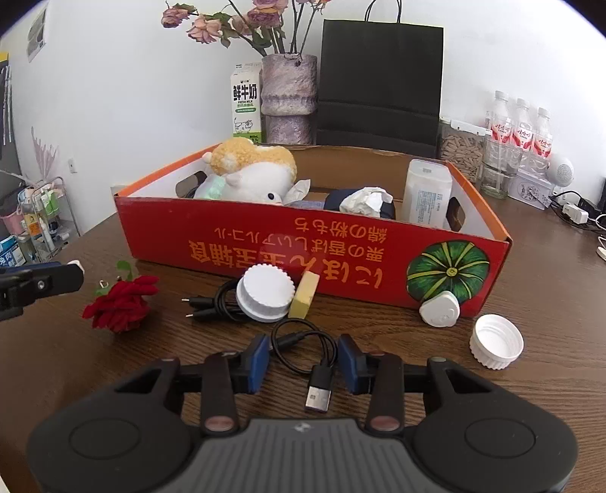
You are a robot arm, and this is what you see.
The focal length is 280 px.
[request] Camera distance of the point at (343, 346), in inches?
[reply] 4.6 in
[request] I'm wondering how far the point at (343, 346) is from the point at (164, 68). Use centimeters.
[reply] 98.5 cm
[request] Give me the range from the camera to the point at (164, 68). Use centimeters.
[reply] 64.4 cm
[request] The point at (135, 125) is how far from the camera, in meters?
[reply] 0.800 m
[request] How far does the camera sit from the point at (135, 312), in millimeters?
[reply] 164 mm
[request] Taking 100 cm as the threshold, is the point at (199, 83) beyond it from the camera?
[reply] nope
